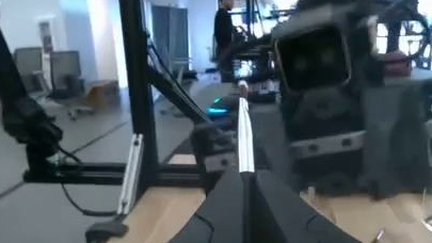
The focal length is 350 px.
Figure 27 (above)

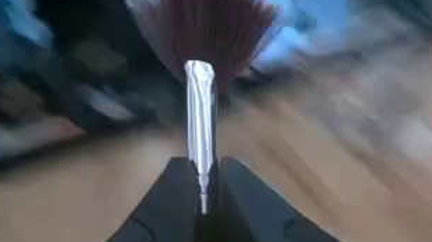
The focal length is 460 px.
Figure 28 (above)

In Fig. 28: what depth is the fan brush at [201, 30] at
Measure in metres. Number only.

0.12

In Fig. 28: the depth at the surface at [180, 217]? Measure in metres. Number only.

0.08

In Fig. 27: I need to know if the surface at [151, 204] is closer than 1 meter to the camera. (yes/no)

Yes

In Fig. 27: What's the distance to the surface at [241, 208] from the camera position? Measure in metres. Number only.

0.08

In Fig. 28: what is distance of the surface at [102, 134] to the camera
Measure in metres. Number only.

0.67

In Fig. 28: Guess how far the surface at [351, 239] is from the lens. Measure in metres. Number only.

0.37

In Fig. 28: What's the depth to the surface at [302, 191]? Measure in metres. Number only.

0.44

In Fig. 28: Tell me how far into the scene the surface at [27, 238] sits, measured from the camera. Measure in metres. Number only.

0.48

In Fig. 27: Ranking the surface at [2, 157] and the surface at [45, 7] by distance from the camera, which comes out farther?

surface at [45, 7]

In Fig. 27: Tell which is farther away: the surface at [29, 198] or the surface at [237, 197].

surface at [29, 198]

